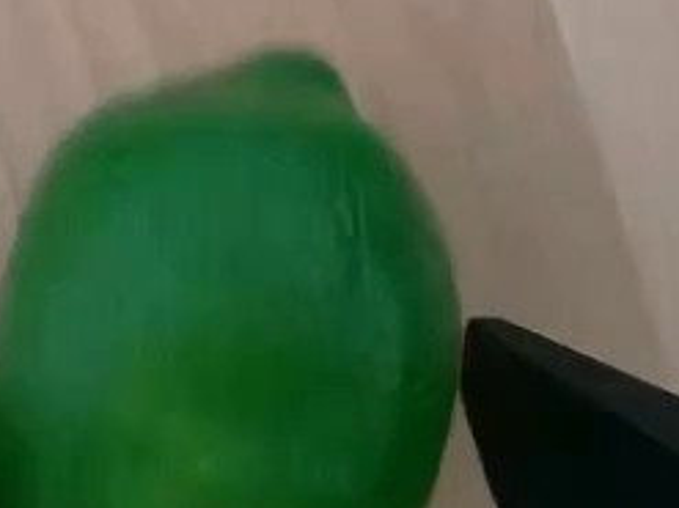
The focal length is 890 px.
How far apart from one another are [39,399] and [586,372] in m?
0.054

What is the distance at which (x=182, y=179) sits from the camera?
78 mm

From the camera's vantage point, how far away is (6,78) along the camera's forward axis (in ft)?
0.371

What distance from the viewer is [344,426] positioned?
0.079 meters

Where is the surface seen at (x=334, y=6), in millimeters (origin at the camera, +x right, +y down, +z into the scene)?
(-1, -34, 123)

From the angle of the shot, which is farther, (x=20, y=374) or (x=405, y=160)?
(x=405, y=160)

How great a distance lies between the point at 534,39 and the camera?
130 millimetres

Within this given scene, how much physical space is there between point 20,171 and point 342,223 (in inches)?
2.12

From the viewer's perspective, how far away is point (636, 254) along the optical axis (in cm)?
13.2

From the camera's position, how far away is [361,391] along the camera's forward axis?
3.14 inches

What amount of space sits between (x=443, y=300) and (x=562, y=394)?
0.014 meters

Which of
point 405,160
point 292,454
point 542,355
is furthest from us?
point 405,160

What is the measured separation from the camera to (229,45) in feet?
0.394

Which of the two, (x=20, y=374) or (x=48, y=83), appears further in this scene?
(x=48, y=83)

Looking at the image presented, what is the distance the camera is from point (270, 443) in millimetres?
76

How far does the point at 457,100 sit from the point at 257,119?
0.050 m

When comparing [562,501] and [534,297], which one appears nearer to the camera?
[562,501]

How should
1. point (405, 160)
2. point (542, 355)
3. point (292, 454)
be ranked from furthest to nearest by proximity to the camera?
point (405, 160)
point (542, 355)
point (292, 454)

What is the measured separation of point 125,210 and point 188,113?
0.012m

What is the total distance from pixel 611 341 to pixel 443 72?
0.043m

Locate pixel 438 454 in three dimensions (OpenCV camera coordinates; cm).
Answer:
(0.9, 1.9, 8.9)

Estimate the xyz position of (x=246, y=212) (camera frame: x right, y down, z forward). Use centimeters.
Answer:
(-0.8, -0.4, 7.8)

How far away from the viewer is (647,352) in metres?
0.132
